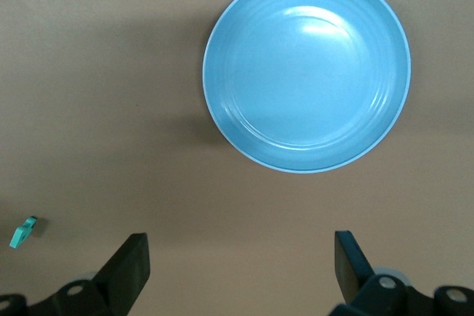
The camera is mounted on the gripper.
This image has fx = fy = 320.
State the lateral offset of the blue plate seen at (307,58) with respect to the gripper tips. Estimate: 5.6 cm right.
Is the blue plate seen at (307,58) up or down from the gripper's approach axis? It's up.
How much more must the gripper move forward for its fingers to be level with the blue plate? 16.3 cm ahead.
